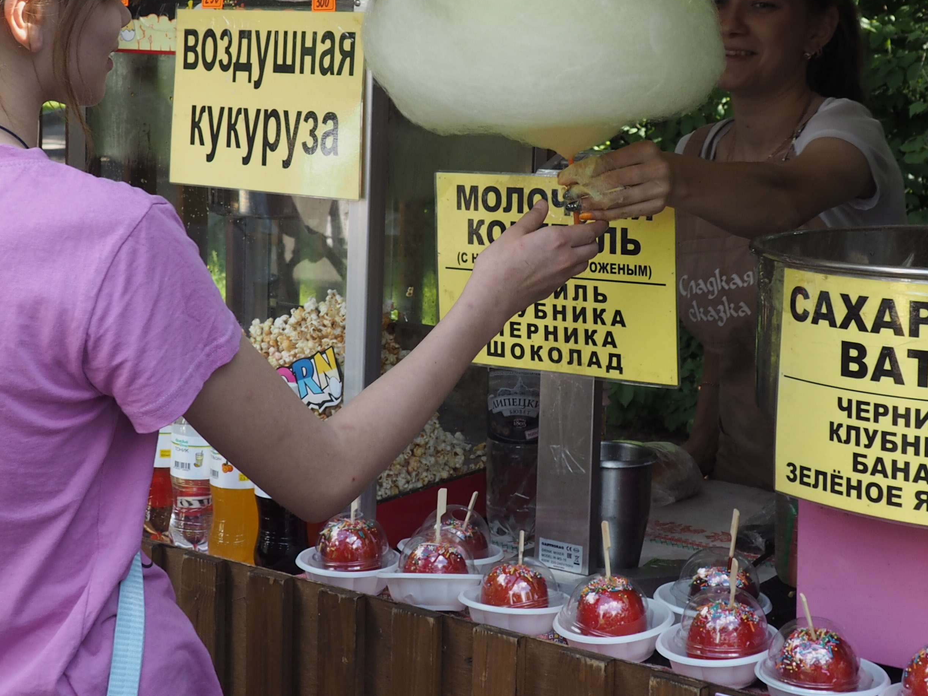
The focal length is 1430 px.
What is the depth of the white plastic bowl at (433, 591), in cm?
169.9
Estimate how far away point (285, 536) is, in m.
1.896
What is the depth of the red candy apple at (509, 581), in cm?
161.9
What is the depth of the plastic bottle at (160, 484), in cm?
205.1
